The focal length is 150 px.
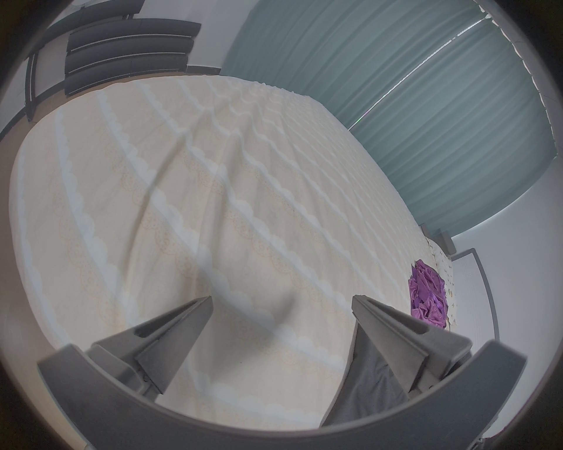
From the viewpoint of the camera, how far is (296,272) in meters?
0.17

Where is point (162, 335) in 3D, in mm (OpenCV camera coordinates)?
(-47, 43, 42)

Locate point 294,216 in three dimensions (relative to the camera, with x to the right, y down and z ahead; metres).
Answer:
(0.019, -0.013, 0.212)

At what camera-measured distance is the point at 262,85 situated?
16.76 inches

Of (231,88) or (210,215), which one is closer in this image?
(210,215)

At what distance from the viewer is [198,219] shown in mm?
136

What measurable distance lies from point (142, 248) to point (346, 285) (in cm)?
25.1

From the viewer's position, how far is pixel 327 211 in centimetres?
26.5

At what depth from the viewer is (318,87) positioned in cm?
107.6

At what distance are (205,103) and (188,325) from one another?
1.073ft

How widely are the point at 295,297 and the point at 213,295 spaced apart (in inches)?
3.43

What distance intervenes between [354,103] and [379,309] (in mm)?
1595

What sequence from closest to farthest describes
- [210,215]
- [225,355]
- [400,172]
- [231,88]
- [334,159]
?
[225,355] → [210,215] → [231,88] → [334,159] → [400,172]

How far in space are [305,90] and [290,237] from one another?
63.91 inches

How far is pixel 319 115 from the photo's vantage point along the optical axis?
64.5cm

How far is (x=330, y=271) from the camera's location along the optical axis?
8.05 inches

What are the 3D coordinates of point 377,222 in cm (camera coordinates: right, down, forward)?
(28.3, -0.8, 40.0)

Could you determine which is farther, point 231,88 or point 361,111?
point 361,111

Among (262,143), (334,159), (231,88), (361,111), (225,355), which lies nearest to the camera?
(225,355)

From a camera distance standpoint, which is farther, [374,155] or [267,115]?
[374,155]

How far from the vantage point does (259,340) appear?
0.384ft

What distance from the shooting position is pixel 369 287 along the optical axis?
243mm

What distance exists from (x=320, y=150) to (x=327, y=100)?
123.5cm
